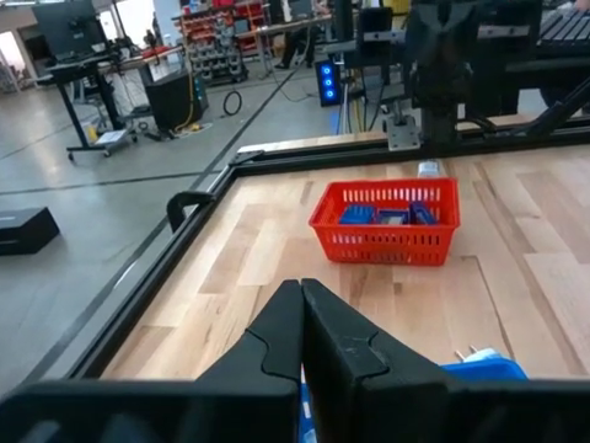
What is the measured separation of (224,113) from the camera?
4.584 meters

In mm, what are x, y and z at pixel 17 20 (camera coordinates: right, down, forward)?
(-3471, -2519, 4687)

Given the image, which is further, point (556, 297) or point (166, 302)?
point (166, 302)

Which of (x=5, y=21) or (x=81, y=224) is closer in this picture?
(x=81, y=224)

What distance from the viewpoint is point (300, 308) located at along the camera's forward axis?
8.5cm

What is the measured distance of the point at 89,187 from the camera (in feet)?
10.800

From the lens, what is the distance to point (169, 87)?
160.32 inches

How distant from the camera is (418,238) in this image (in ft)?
1.359

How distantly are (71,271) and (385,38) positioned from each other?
7.368 ft

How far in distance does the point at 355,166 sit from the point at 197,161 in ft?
9.449

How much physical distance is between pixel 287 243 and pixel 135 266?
182.5 cm

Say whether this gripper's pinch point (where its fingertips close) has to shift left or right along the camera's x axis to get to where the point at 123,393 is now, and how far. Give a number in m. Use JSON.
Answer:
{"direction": "left", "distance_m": 0.016}

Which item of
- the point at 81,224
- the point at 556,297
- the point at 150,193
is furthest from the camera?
the point at 150,193

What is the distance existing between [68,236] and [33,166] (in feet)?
7.121

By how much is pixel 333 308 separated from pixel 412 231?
1.123 feet

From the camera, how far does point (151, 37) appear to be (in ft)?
15.094

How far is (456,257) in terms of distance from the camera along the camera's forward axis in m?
0.439

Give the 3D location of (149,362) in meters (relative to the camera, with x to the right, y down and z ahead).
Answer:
(-0.142, 0.136, 0.373)

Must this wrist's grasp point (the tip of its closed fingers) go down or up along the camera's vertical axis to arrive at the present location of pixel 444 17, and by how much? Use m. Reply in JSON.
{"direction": "up", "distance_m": 0.238}

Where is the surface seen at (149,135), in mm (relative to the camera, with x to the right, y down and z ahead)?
(-1625, -949, 4308)

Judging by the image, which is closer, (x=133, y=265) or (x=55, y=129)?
(x=133, y=265)

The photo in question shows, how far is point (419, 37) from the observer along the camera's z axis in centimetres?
44.9

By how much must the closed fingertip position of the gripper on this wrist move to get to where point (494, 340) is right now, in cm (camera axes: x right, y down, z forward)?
(16.3, 7.8, 22.9)

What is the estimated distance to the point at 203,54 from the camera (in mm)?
5096

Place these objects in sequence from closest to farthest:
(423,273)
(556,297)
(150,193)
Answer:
(556,297) < (423,273) < (150,193)

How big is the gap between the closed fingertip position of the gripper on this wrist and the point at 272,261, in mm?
382

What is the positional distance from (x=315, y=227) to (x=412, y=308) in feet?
0.423
